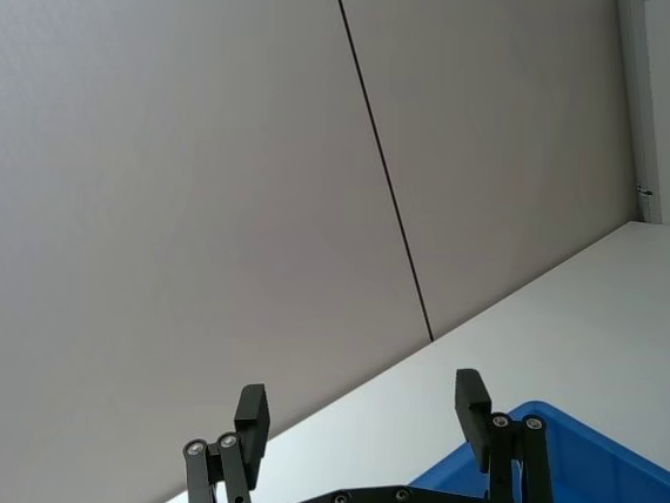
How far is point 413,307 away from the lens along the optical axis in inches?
23.08

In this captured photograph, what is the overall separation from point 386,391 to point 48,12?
1.597ft

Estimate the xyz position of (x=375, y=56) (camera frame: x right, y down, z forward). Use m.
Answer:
(0.045, -0.215, 0.504)

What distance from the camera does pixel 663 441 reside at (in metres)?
0.37

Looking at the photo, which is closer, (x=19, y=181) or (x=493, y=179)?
(x=19, y=181)

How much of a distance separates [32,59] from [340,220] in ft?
1.03

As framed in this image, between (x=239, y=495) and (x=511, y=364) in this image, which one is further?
(x=511, y=364)

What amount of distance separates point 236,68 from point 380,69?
161mm

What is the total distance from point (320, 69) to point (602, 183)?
0.49 meters

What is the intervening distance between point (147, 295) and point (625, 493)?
410 millimetres

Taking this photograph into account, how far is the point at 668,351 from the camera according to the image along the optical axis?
0.46m

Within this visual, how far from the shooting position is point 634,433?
0.39m

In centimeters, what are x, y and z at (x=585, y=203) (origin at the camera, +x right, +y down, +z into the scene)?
(38.2, -7.2, 68.9)

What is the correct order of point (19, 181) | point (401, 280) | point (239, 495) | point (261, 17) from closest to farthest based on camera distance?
point (239, 495) → point (19, 181) → point (261, 17) → point (401, 280)

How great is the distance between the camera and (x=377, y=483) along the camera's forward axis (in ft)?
1.38

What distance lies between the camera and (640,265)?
24.16 inches

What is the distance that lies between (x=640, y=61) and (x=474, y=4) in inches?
10.91

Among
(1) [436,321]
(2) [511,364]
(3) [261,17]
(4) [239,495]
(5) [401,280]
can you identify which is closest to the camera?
(4) [239,495]

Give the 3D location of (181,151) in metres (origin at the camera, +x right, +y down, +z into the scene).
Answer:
(-0.144, -0.094, 0.435)

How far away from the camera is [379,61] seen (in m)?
0.51

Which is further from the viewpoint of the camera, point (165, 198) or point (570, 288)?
point (570, 288)

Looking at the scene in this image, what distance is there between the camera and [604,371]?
0.46m

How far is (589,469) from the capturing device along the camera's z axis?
32.4 centimetres
